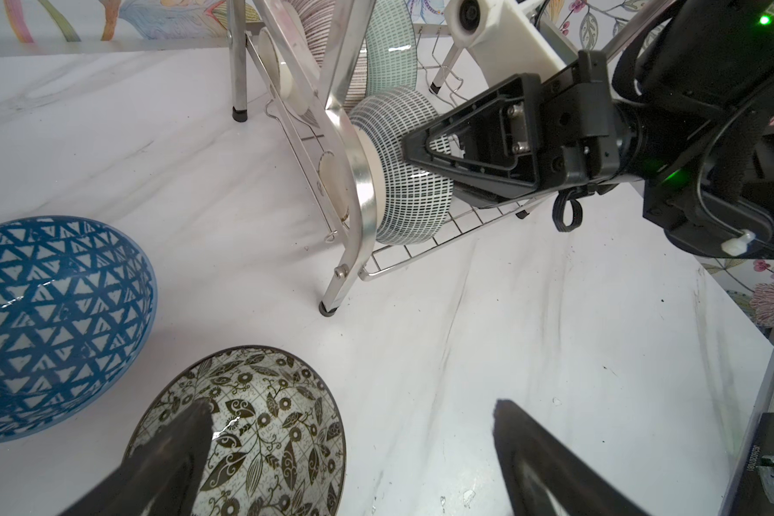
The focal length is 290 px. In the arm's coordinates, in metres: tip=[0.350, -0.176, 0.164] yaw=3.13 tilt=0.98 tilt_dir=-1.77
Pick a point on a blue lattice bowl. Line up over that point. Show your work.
Blue lattice bowl: pixel (50, 291)
Spot straight below the gripper: (300, 421)
Gap right in the image ~ -0.179 m
Gap up in the image ~ 0.075 m
Image right, in the arm's axes = (cos(yaw), sin(yaw)) = (cos(3.13), sin(3.13)) = (-1.000, 0.012)
Image up, in the arm's axes = (-sin(yaw), cos(yaw)) = (-0.012, -1.000)
Move = gap right * image right + gap up * image up = -0.179 * (-1.000, 0.012) + 0.075 * (-0.012, -1.000) = (0.178, -0.077) m
New position = tip + move = (0.350, -0.176) + (0.178, -0.077) = (0.528, -0.253) m
Distance to move = sqrt(0.178**2 + (-0.077)**2) = 0.194 m
Lined up before the move (within 0.02 m)? 0.194 >= 0.02, so no
